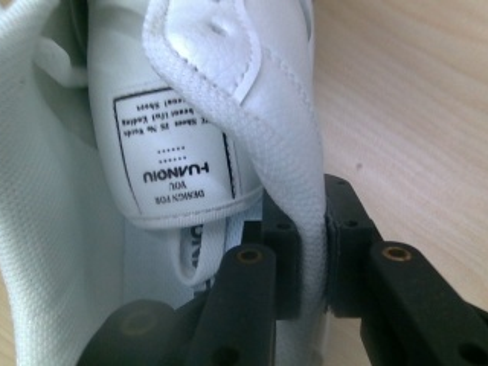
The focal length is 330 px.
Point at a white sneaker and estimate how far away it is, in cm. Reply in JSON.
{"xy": [247, 80], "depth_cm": 8.7}
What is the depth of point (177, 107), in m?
0.113
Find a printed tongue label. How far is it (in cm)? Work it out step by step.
Pixel: (177, 154)
Edge pixels: (165, 89), (188, 210)
Apparent size = √((188 - 165)² + (210 - 89)²) = 123 px
Real size ≈ 4.4 cm
Distance = focal length · real size / apparent size = 330 · 4.4 / 123 = 11.8 cm
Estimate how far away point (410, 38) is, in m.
0.183
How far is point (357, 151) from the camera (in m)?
0.181
